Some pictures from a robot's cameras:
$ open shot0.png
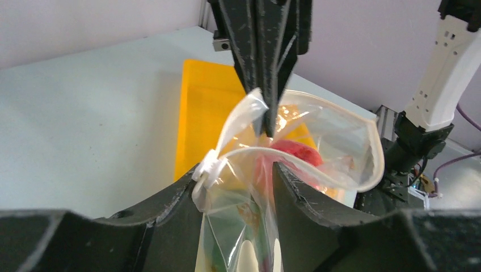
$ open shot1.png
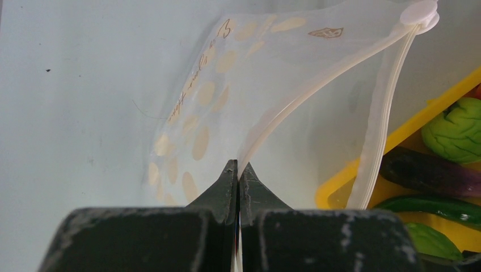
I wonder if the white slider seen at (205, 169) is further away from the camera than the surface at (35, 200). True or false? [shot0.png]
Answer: False
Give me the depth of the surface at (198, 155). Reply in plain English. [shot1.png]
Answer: The camera sees the surface at (198, 155) at a depth of 32.6 centimeters.
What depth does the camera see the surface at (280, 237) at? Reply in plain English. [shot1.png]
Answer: The surface at (280, 237) is at a depth of 3.2 centimeters.
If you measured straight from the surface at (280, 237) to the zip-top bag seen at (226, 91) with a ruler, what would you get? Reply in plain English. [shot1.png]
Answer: The real-world distance between the surface at (280, 237) and the zip-top bag seen at (226, 91) is approximately 31.0 centimeters.
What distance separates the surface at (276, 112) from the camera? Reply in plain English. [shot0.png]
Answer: The depth of the surface at (276, 112) is 16.0 centimeters.
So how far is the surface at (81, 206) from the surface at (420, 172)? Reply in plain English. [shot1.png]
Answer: A straight line from the surface at (81, 206) to the surface at (420, 172) would be 43.8 centimeters long.
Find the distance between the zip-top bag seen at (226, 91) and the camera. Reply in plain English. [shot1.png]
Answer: Along the camera's viewing axis, the zip-top bag seen at (226, 91) is 33.1 centimeters out.
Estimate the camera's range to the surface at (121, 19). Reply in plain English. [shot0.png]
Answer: The surface at (121, 19) has a depth from the camera of 66.3 centimeters.
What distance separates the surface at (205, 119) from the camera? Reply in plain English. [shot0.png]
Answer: From the look of it, the surface at (205, 119) is 51.7 centimeters from the camera.
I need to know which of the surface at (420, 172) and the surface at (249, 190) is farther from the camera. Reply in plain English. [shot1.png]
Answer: Comparing how far the surface at (420, 172) and the surface at (249, 190) are from the camera, the farther is the surface at (420, 172).
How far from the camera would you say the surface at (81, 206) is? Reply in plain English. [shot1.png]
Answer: The camera sees the surface at (81, 206) at a depth of 34.7 centimeters.
